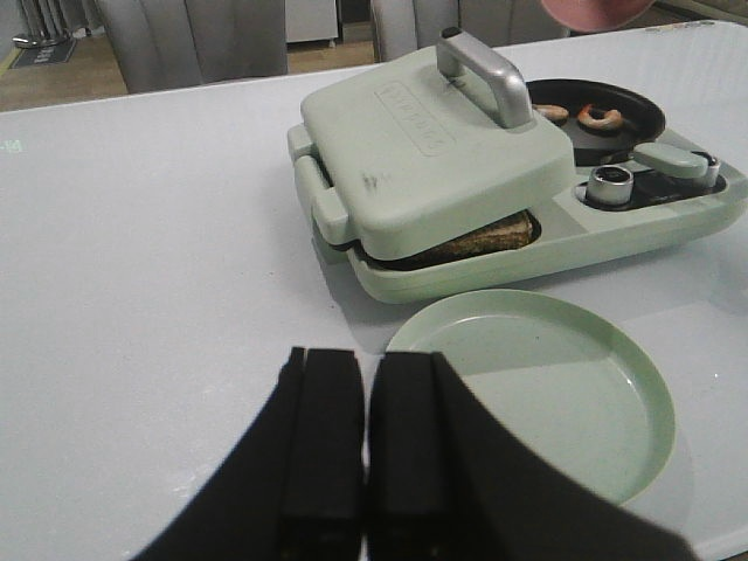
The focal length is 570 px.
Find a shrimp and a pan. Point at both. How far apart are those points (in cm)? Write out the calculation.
Shrimp: pixel (611, 122), depth ≈ 58.5 cm
Pan: pixel (596, 146), depth ≈ 55.2 cm
Offset across the image ≈ 4.2 cm
Depth offset = 58.5 - 55.2 = 3.3 cm
Total distance = sqrt(offset across the image^2 + depth offset^2) = sqrt(4.2^2 + 3.3^2) = 5.3 cm
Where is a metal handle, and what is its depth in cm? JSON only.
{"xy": [458, 49], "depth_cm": 46.8}
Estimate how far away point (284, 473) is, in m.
0.077
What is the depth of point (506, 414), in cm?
37.3
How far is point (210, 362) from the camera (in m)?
0.425
